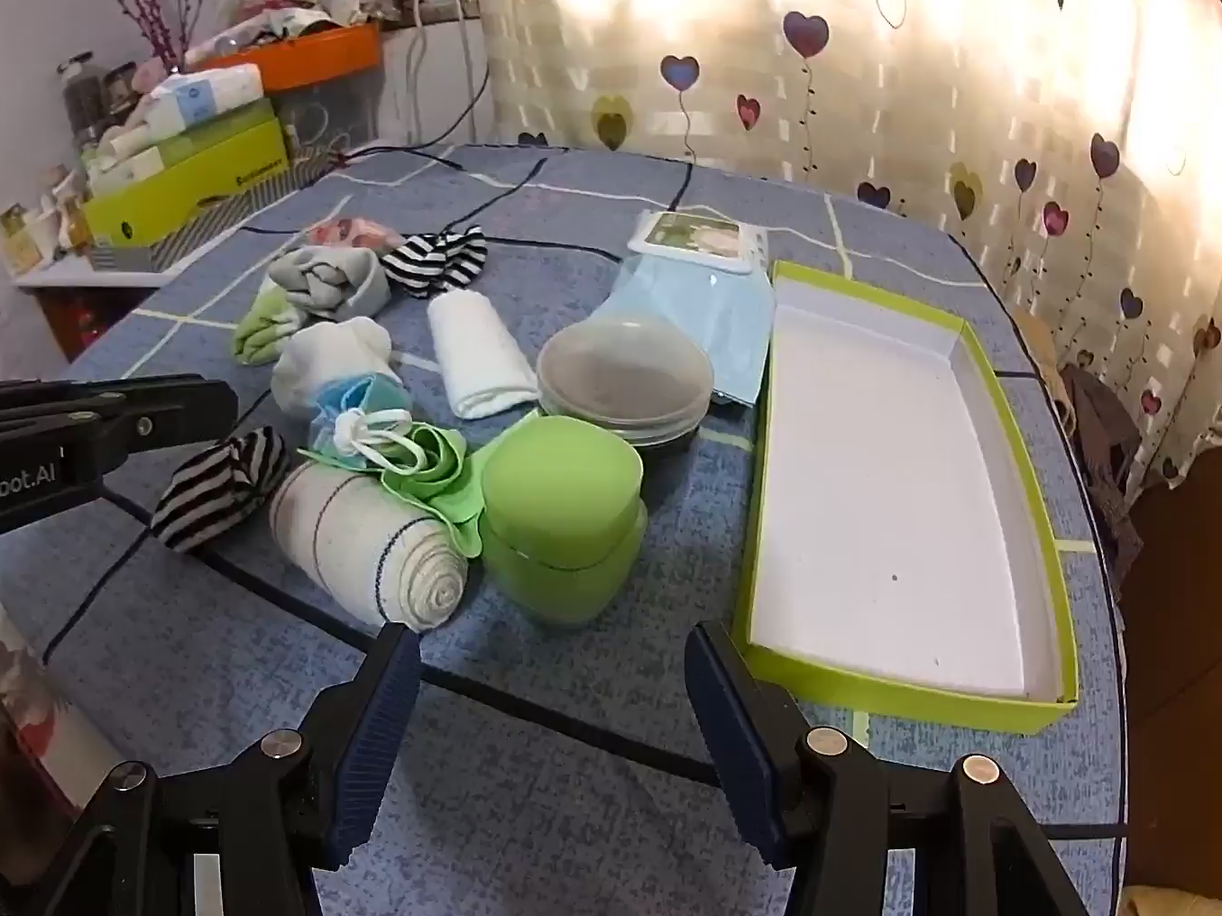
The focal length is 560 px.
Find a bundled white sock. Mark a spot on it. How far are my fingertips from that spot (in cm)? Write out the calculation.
Where the fingertips would meet: pixel (552, 642), depth ~ 12.9 cm
Bundled white sock: pixel (487, 374), depth ~ 27.1 cm
Forward = object depth - fingertip depth = 27.1 - 12.9 = 14.2 cm
Right of the fingertips ~ -3.1 cm
Down from the fingertips ~ -9.4 cm
Straight-line distance = sqrt(forward**2 + right**2 + down**2) = sqrt(14.2**2 + (-3.1)**2 + (-9.4)**2) = 17.3 cm
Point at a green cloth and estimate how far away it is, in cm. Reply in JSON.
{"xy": [271, 317], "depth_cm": 30.4}
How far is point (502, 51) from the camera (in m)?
0.537
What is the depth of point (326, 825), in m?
0.062
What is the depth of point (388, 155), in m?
0.637
